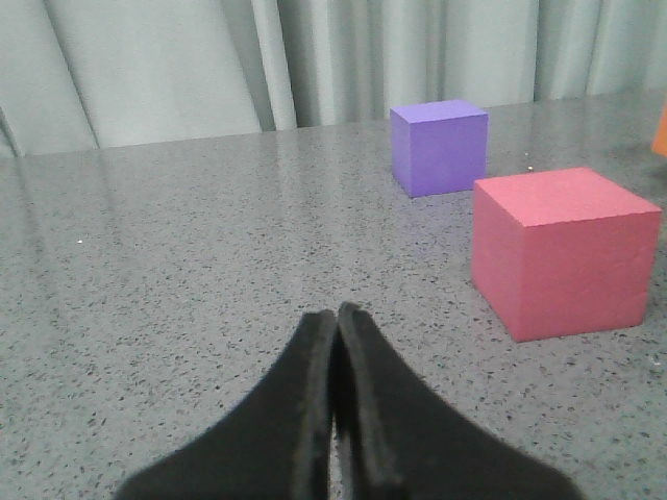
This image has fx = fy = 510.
which nearer the spot at pixel (214, 461) or the spot at pixel (130, 444) = spot at pixel (214, 461)
which nearer the spot at pixel (472, 391) or the spot at pixel (10, 44) = spot at pixel (472, 391)
which nearer the spot at pixel (192, 254) or the spot at pixel (113, 103) = spot at pixel (192, 254)
the spot at pixel (113, 103) → the spot at pixel (472, 391) length (cm) = 55.2
the spot at pixel (502, 353) camera depth (cm) = 22.8
